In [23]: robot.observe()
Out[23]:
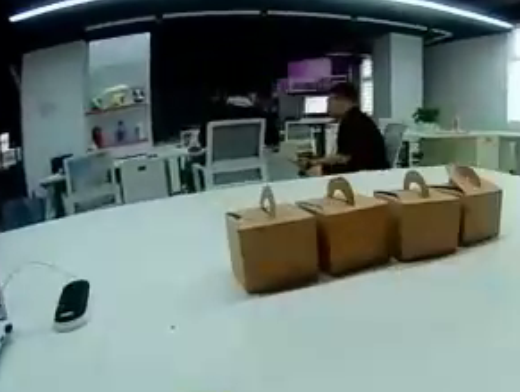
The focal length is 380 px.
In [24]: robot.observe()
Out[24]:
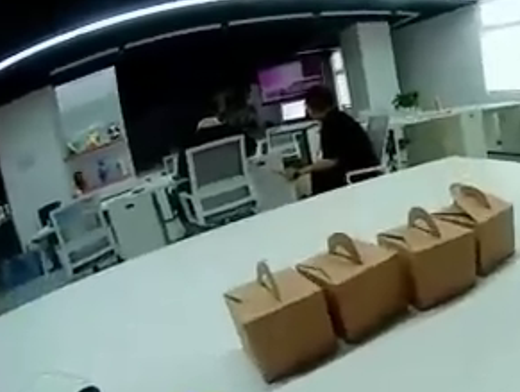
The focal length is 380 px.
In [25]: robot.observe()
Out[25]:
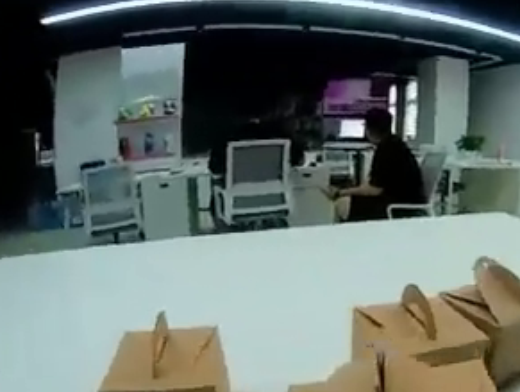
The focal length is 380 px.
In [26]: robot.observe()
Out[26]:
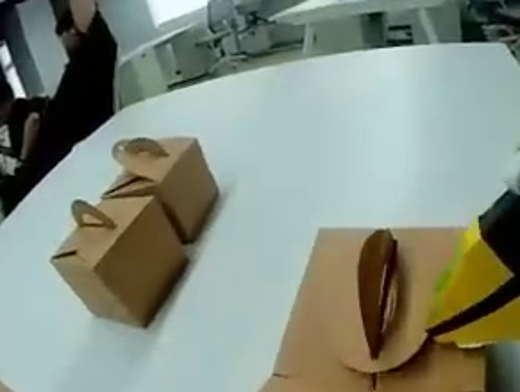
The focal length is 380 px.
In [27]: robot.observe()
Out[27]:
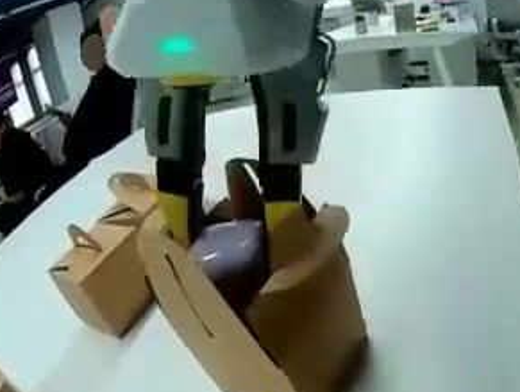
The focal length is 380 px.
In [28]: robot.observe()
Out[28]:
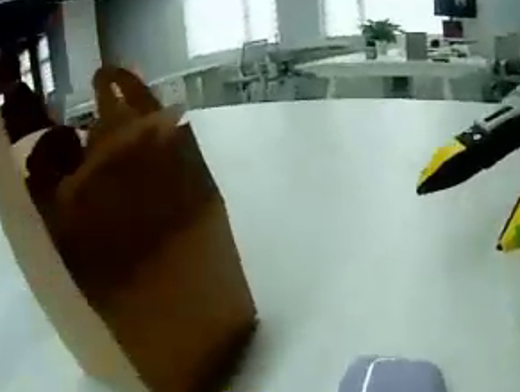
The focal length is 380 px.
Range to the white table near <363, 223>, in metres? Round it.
~0.3 m
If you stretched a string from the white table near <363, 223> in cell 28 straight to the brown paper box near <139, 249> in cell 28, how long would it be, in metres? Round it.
~0.2 m
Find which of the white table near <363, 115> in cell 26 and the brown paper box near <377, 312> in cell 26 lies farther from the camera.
The white table
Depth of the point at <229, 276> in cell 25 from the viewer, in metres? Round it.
~0.7 m
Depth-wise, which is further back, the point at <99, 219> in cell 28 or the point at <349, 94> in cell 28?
The point at <349, 94> in cell 28
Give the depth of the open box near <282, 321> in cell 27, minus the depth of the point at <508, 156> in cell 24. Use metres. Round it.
-4.0 m
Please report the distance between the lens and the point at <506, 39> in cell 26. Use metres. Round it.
~2.7 m
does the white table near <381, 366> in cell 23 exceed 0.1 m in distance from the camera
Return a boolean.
True
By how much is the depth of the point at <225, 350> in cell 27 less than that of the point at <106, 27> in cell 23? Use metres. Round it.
4.5 m
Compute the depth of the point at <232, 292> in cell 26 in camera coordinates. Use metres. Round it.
~0.3 m
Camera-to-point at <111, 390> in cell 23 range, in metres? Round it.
~0.3 m
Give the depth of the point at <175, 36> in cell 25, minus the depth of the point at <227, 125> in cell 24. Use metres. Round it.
2.1 m
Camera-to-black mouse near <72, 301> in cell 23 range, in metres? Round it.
~0.4 m
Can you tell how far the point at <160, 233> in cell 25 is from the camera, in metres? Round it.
~3.1 m
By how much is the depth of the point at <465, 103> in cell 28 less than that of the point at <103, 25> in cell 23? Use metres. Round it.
3.9 m
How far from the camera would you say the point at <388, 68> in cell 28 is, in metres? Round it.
~2.0 m
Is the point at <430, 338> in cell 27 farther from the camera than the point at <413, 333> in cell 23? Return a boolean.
False
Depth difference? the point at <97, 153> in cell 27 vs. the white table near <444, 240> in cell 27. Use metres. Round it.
~1.4 m
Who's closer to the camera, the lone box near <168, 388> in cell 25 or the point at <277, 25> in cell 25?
The lone box near <168, 388> in cell 25
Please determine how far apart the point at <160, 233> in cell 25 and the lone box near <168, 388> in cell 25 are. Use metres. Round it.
~2.9 m
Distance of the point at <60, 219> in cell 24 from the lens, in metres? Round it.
~2.8 m
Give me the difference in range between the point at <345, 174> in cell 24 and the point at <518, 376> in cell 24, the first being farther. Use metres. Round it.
~2.2 m
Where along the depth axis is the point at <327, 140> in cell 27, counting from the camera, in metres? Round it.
~0.7 m
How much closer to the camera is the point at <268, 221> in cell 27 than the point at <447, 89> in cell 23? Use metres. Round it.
5.7 m
